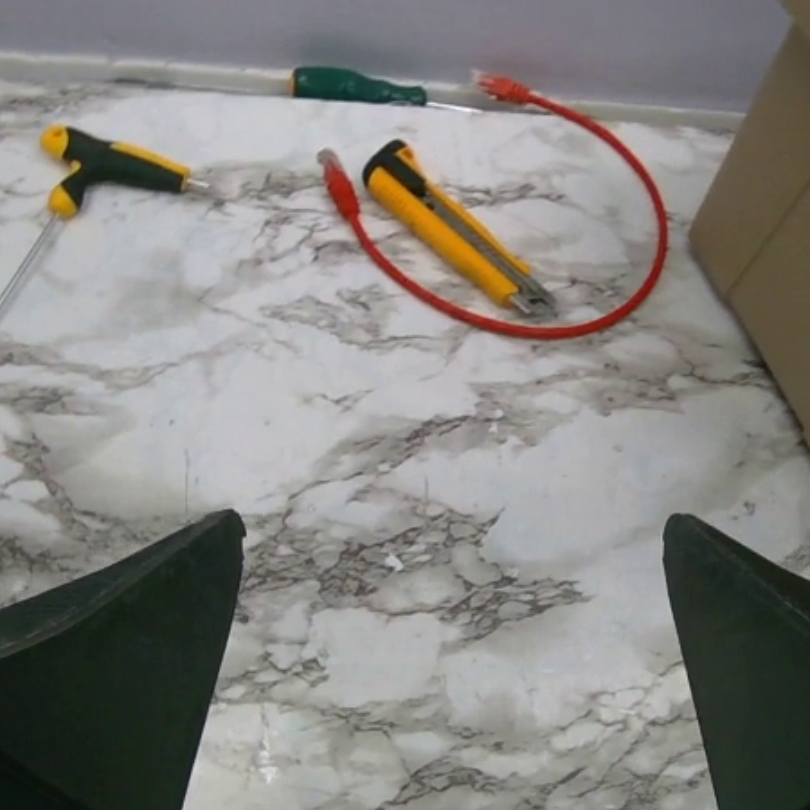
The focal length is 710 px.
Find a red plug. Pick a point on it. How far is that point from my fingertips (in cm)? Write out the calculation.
Where the fingertips would meet: at (452, 530), depth ≈ 14.9 cm
Red plug: at (341, 189), depth ≈ 40.2 cm
Forward = object depth − fingertip depth = 40.2 − 14.9 = 25.3 cm
Right of the fingertips ≈ -7.5 cm
Down from the fingertips ≈ -16.2 cm
Distance = √(forward² + right² + down²) = √(25.3² + (-7.5)² + (-16.2)²) = 31.0 cm
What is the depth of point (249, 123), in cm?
42.8
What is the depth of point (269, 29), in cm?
43.9
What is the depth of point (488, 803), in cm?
28.4
